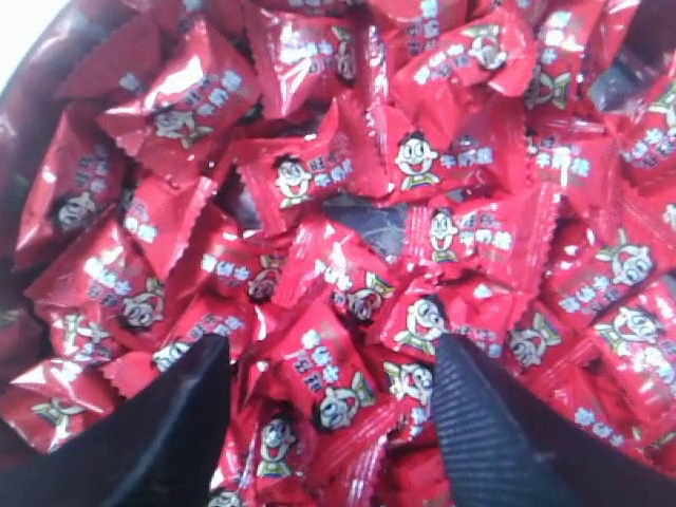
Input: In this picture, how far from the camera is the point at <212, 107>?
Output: I'd estimate 0.131 meters.
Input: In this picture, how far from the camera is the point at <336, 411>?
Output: I'd estimate 0.127 meters.
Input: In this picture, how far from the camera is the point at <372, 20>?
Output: I'd estimate 0.139 meters.
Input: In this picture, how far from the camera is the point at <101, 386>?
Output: I'd estimate 0.139 meters.
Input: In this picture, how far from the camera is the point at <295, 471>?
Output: I'd estimate 0.133 meters.
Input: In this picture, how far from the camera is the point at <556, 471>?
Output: I'd estimate 0.067 meters.
